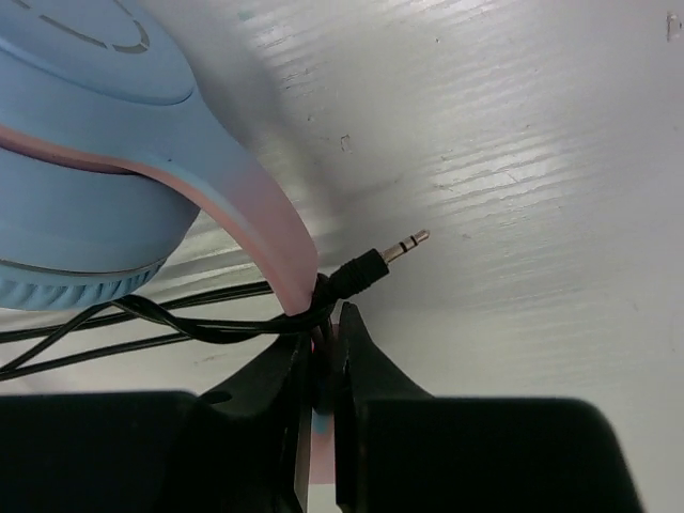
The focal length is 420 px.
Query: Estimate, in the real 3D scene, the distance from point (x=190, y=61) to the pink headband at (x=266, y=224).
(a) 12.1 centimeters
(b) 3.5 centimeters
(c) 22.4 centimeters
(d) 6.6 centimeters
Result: d
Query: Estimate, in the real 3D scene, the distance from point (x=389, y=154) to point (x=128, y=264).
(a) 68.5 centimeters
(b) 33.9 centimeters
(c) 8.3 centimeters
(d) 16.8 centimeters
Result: c
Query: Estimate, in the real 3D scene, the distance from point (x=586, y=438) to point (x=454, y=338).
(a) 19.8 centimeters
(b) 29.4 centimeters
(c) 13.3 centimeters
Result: c
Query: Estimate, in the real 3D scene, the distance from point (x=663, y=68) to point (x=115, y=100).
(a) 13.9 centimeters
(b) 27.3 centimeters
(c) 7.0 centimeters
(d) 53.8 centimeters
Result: a
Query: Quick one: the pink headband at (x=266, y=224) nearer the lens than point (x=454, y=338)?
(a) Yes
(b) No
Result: a
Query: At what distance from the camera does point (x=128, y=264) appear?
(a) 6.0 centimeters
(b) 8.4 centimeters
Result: b
